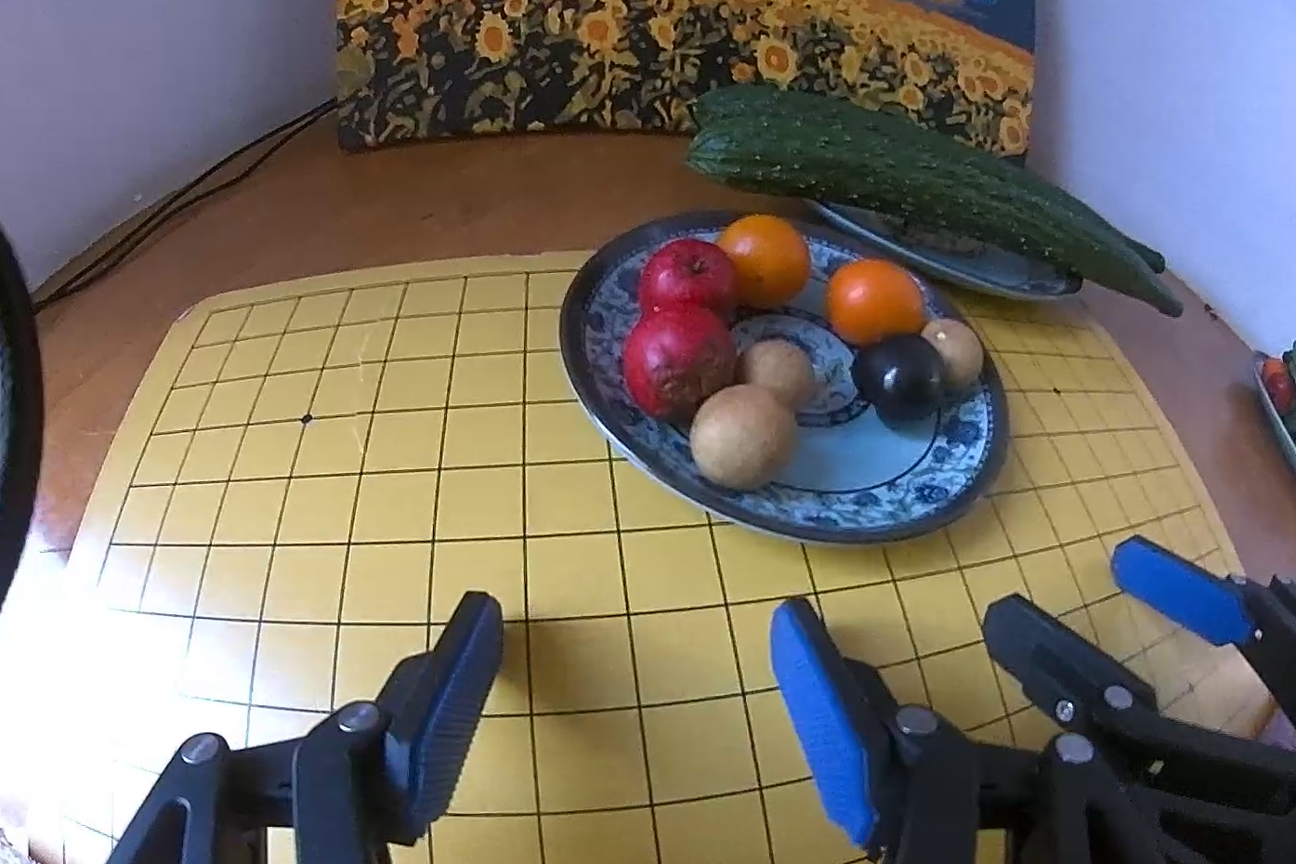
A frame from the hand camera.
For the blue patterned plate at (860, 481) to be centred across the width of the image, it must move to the left.
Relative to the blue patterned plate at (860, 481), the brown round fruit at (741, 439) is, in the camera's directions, 39 millimeters left, 11 millimeters up and 20 millimeters back.
